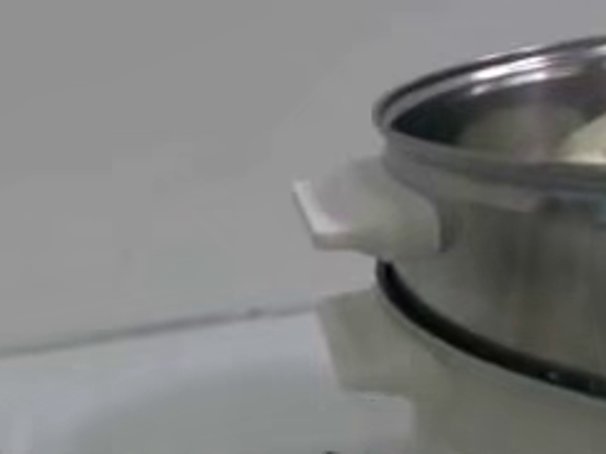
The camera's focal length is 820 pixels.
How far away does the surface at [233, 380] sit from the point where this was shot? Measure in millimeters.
I'd estimate 613 millimeters.
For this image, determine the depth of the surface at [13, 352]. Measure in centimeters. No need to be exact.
Around 69 centimeters.
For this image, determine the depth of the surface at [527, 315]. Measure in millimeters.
The camera is 286 millimeters from the surface at [527, 315].
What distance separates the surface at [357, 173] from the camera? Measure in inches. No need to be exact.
14 inches from the camera.
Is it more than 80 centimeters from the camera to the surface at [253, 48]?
no
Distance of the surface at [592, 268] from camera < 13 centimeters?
no
